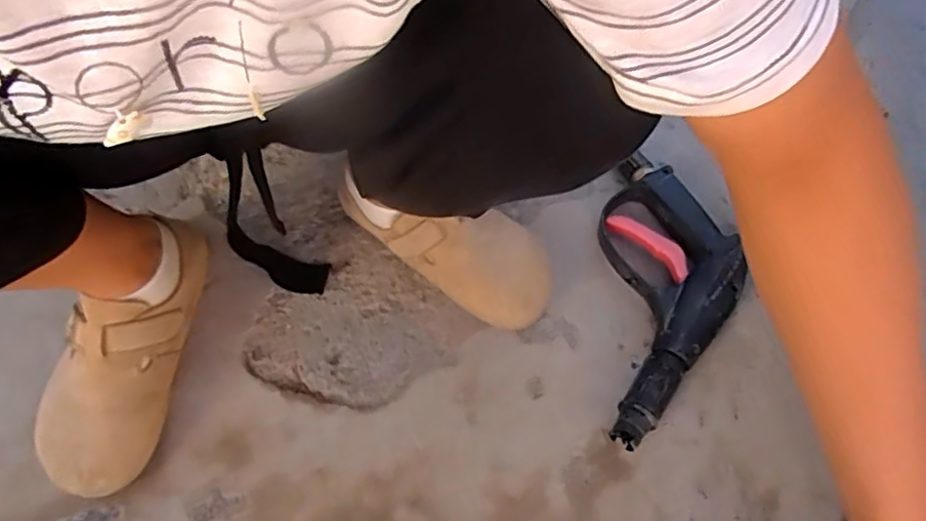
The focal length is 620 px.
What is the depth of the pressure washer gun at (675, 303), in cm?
59.5
